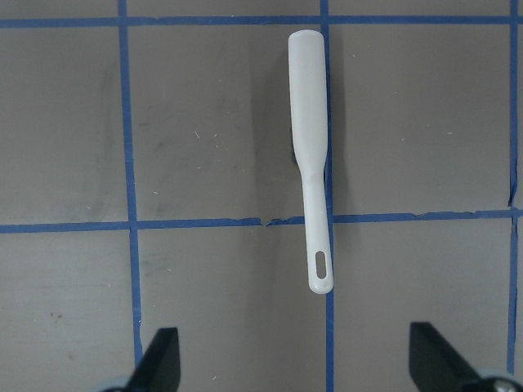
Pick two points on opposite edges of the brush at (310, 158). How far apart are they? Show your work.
Real size ≈ 27.0 cm
Edges: (305, 30), (316, 293)
Size in pixels = sqrt((316 - 305)^2 + (293 - 30)^2) = 263 px
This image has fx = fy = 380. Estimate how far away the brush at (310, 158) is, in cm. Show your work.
Distance from the camera = focal length * real size / size in pixels = 380 * 27.0 / 263 = 39.0 cm
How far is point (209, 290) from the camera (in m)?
0.464
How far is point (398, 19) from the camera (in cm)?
45.0
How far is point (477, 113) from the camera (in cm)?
46.3
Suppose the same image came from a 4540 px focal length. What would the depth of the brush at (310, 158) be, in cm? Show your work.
Distance from the camera = focal length * real size / size in pixels = 4540 * 27.0 / 263 = 466.1 cm
